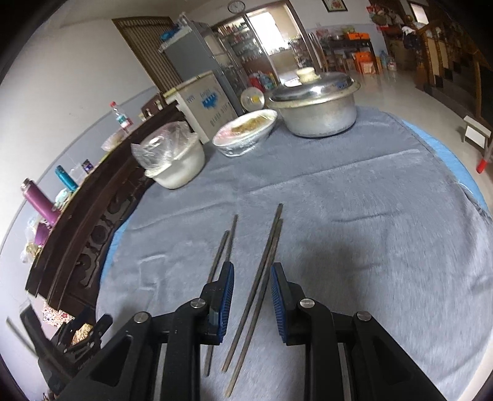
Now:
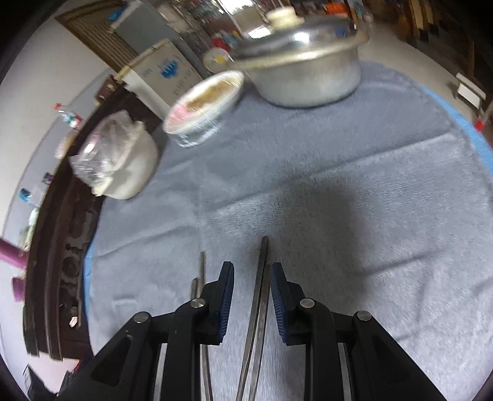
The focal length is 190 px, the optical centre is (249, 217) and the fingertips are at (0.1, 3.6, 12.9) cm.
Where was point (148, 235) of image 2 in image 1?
[191, 210]
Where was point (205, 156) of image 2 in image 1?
[245, 162]
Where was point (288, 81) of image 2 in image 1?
[304, 118]
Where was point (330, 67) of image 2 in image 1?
[332, 110]
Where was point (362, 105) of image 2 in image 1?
[354, 136]
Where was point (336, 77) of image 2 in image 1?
[335, 117]
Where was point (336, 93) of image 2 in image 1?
[335, 128]
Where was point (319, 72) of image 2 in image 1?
[324, 113]
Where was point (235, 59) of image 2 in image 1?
[273, 100]
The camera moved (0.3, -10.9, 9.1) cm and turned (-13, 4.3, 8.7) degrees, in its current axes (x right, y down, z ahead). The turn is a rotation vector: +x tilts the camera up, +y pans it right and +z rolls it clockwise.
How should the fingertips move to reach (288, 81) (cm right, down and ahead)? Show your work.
Match in image 1: (304, 118)
Lens distortion: too large to triangulate
Estimated depth ≈ 18.9 cm
Right of the camera ≈ 4.8 cm
Down from the camera ≈ -16.9 cm
Offset = (right, down, depth) − fingertips = (4.8, -16.9, 18.9) − (0.1, 3.6, 12.9) = (4.7, -20.5, 6.0) cm
If I closed now, would that point be between the fingertips? no
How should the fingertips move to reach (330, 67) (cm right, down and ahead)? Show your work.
Match in image 1: (332, 110)
Lens distortion: too large to triangulate
Estimated depth ≈ 15.7 cm
Right of the camera ≈ 9.6 cm
Down from the camera ≈ -17.8 cm
Offset = (right, down, depth) − fingertips = (9.6, -17.8, 15.7) − (0.1, 3.6, 12.9) = (9.5, -21.4, 2.8) cm
If I closed now, would that point be between the fingertips? no
